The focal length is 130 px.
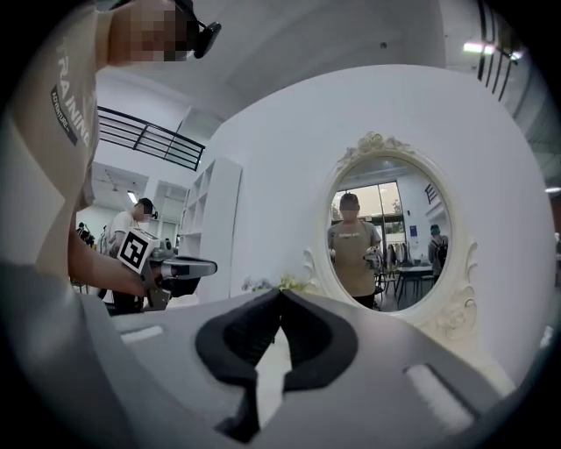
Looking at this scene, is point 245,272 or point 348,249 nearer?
point 348,249

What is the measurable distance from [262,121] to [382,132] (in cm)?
115.4

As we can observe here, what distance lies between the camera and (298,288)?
0.510m

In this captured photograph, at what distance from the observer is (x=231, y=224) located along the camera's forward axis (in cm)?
104.4

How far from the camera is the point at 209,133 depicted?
156.26 inches

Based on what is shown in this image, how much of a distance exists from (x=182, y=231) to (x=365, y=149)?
5.929ft

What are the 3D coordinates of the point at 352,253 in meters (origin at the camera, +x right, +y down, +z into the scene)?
(0.268, 0.118, 0.466)

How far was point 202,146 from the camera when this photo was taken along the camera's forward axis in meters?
3.069

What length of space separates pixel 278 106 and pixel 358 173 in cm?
111.6

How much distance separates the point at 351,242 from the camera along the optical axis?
0.478 meters

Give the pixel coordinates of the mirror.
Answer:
(390,229)

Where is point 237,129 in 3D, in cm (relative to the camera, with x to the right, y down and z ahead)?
(-62.2, -130.3, 156.0)

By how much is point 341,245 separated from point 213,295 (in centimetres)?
94.8

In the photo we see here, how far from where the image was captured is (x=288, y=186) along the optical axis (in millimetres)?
741

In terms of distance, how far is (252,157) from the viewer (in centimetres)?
108.4

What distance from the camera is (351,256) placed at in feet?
1.531

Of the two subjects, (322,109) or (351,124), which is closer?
(351,124)

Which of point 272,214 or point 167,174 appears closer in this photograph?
point 272,214
